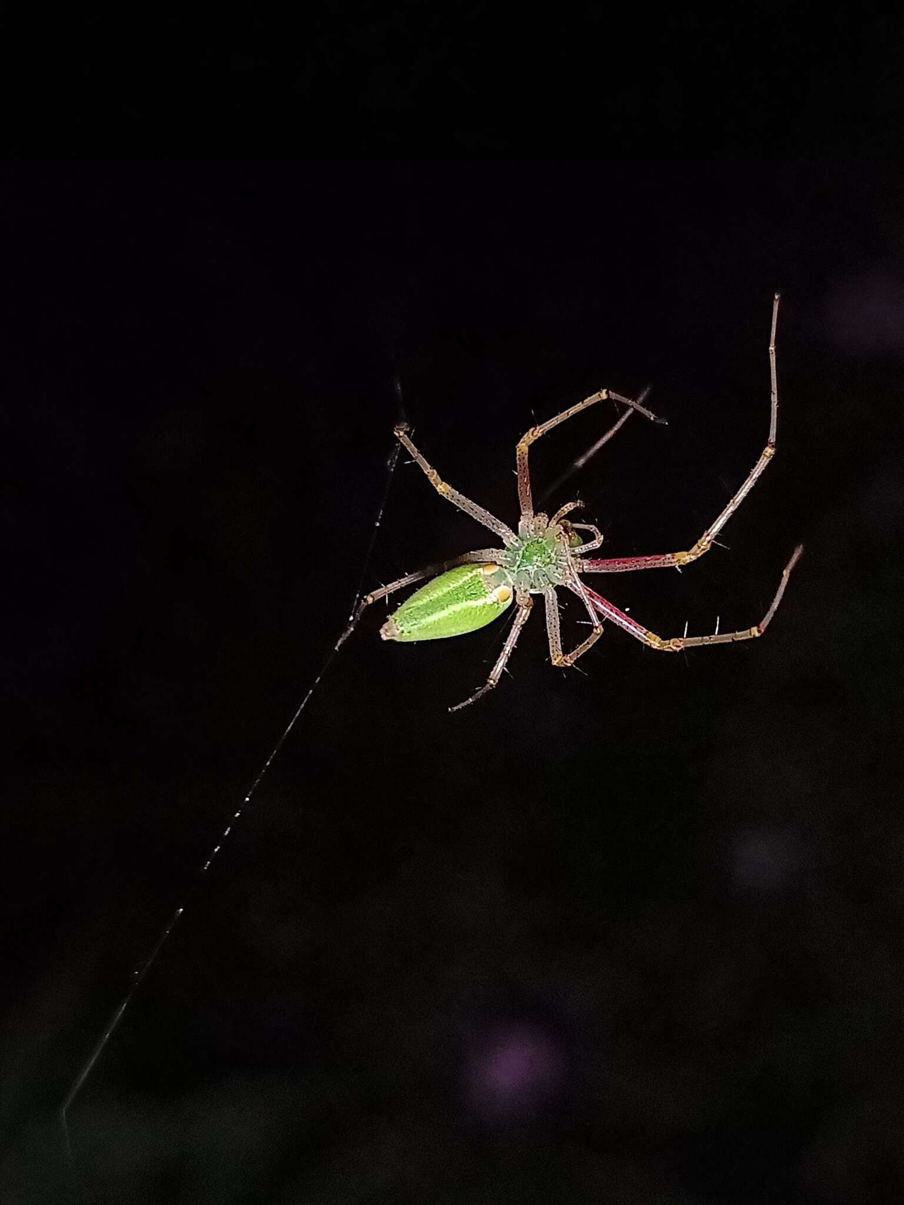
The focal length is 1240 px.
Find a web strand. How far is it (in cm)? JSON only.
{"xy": [222, 839], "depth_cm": 9.6}
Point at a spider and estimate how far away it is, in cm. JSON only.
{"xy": [549, 561], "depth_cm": 10.3}
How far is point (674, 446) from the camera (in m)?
0.10
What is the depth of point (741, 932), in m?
0.10
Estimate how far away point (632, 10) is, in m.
0.09
